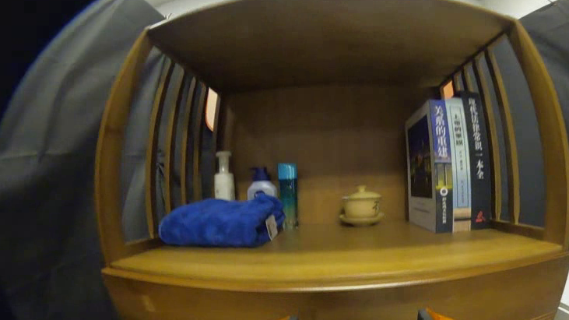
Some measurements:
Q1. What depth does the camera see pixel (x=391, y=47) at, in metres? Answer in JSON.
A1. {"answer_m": 0.415}

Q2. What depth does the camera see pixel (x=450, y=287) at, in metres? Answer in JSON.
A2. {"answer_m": 0.153}

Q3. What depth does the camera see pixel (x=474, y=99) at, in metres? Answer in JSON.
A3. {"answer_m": 0.348}

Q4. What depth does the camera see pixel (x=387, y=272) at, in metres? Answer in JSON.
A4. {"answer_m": 0.181}

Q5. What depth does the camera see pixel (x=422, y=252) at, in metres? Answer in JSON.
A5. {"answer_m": 0.224}

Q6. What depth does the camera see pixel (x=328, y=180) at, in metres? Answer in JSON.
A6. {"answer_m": 0.553}

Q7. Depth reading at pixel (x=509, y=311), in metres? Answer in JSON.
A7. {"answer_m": 0.129}

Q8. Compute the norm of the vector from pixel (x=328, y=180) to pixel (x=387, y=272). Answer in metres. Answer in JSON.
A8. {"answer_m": 0.377}

